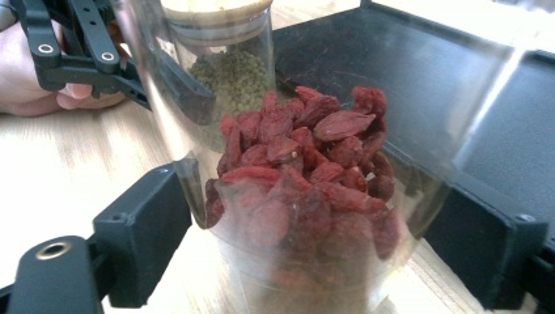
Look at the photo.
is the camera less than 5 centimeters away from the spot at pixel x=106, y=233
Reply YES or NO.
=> NO
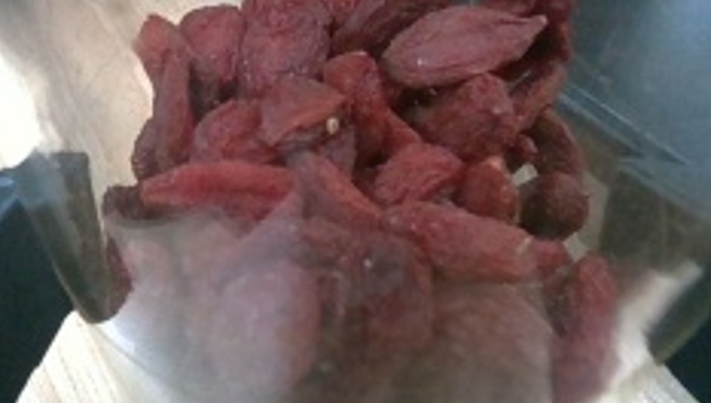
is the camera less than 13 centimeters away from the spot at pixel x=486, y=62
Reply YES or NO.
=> YES
